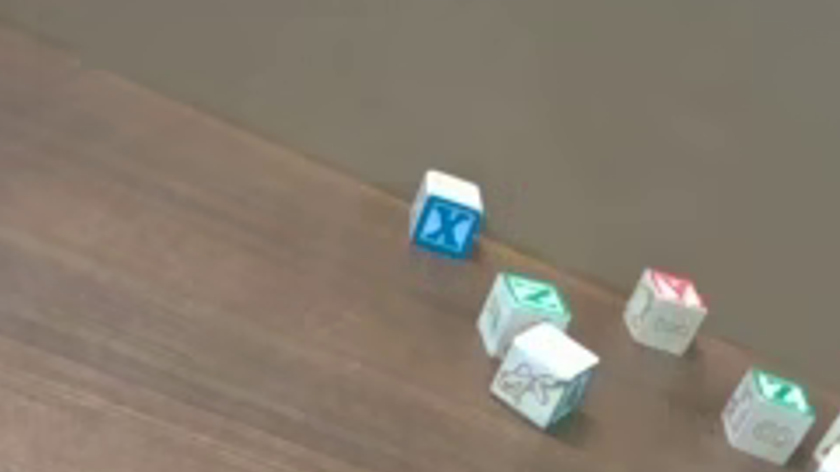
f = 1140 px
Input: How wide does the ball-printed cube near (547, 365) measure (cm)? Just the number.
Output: 3.7
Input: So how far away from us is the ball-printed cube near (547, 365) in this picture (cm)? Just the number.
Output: 47.5
